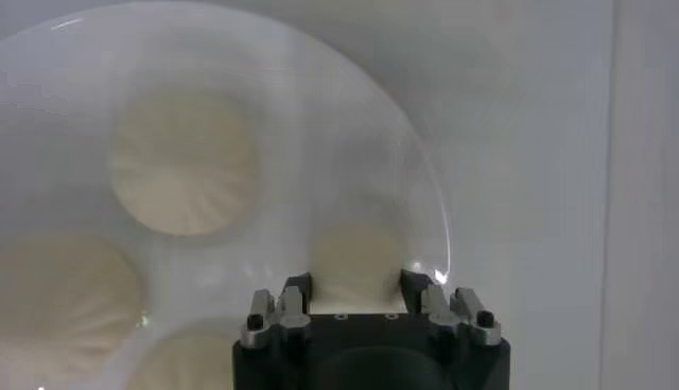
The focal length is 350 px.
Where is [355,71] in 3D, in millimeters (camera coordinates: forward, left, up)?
(215, -8, 80)

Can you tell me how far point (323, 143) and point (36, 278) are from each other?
0.18 meters

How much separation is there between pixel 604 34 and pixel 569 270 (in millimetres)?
222

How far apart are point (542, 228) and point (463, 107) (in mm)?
134

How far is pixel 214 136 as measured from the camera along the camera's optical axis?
0.703 feet

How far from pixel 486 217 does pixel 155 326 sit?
0.26m

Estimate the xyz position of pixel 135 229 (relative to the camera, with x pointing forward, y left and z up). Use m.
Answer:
(0.205, 0.122, -0.017)

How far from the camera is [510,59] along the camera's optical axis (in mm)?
289

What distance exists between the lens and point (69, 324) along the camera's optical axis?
19.2 cm

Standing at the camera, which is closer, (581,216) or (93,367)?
(93,367)

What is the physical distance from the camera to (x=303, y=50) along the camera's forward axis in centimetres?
20.6

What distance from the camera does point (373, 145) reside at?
0.23 meters

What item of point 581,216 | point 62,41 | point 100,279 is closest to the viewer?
point 62,41

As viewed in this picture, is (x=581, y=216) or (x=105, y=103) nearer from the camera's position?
(x=105, y=103)

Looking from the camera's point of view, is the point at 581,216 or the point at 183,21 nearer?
the point at 183,21

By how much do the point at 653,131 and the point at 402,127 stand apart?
28.1cm

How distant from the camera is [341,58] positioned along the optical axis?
211 mm

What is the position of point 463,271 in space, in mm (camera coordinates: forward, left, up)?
(286, -99, -58)

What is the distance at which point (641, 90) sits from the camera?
325mm

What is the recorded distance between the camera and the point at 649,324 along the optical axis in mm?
345

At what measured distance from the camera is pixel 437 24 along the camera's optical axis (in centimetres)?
26.6

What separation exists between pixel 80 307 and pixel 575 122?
40.2cm

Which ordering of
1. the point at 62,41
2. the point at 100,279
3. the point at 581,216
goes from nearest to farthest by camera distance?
1. the point at 62,41
2. the point at 100,279
3. the point at 581,216
